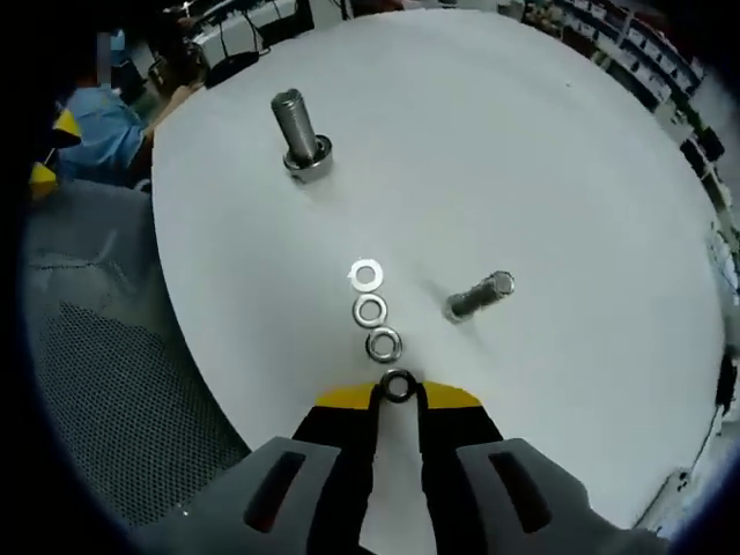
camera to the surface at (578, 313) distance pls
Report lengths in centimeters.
approximately 13.0 centimeters
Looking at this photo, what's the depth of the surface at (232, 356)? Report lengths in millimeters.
approximately 127 millimeters
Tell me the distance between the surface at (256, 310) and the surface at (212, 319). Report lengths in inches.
approximately 1.5 inches
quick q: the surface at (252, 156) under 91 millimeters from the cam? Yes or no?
no
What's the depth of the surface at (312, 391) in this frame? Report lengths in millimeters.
approximately 122 millimeters
